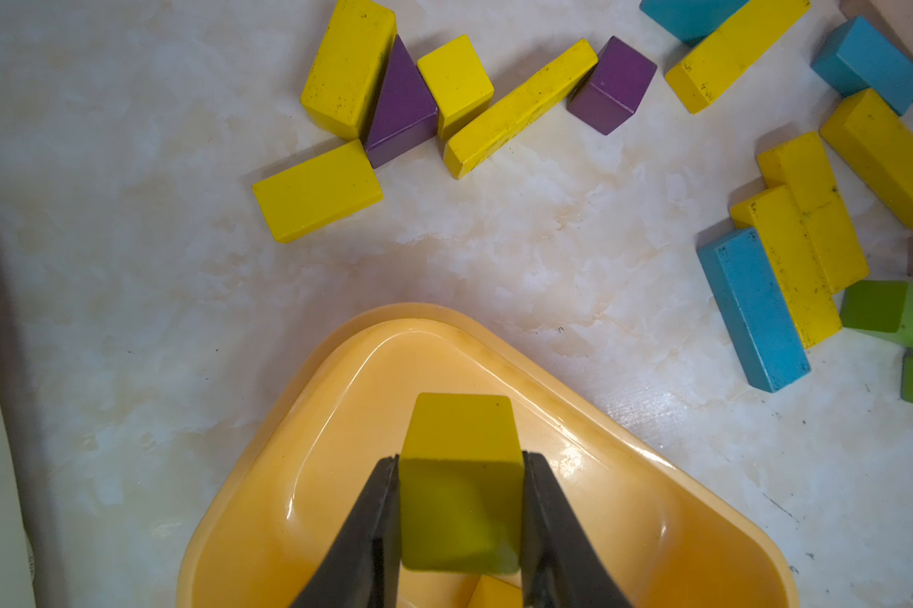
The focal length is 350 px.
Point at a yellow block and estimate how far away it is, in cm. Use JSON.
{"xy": [699, 78], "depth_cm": 20.4}
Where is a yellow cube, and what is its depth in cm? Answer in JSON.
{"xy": [462, 458], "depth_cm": 8.2}
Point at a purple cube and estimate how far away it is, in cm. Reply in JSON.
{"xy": [605, 100], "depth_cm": 18.8}
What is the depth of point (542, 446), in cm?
20.6
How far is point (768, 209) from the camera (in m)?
0.209
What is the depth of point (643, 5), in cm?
21.5
